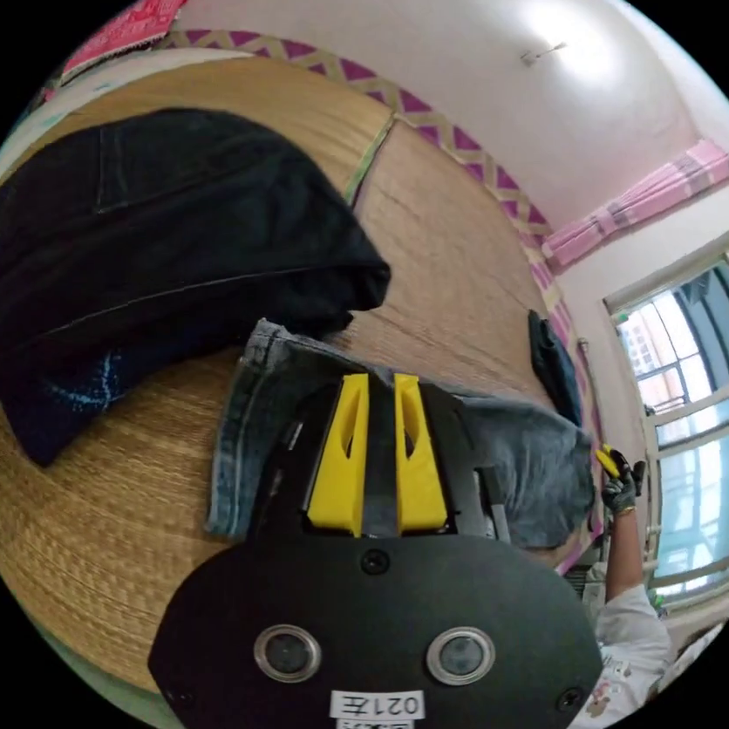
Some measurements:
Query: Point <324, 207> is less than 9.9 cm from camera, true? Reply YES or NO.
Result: NO
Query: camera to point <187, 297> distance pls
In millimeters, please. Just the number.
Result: 126
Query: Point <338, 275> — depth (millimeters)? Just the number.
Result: 202
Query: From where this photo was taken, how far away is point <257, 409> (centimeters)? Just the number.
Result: 16.9
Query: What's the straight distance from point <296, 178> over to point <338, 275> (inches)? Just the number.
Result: 3.7
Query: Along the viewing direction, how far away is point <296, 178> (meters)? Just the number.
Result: 0.170
